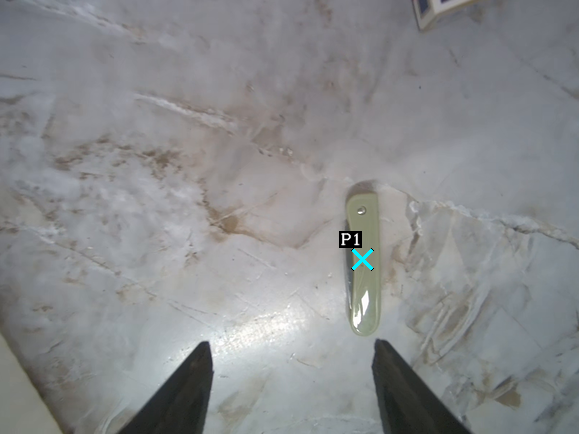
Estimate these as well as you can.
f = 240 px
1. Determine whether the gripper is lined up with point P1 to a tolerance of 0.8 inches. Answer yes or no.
No
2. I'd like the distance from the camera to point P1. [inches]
Approximately 6.7 inches
